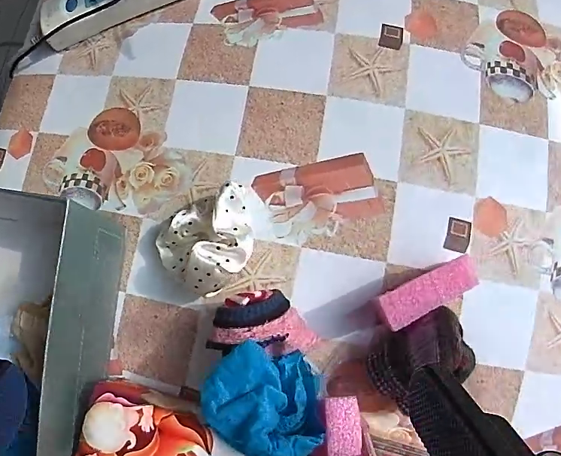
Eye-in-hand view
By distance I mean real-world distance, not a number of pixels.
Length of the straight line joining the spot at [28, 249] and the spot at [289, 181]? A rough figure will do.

Best guess: 9 in.

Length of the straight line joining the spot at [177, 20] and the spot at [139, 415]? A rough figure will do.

Best guess: 13 in.

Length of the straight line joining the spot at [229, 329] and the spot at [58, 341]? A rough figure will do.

Best guess: 4 in.

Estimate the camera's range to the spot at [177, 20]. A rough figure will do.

Roughly 16 in.

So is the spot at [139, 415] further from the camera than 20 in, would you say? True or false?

false

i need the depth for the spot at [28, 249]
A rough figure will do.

15 in from the camera.

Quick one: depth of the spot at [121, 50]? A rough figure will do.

Looks like 16 in.

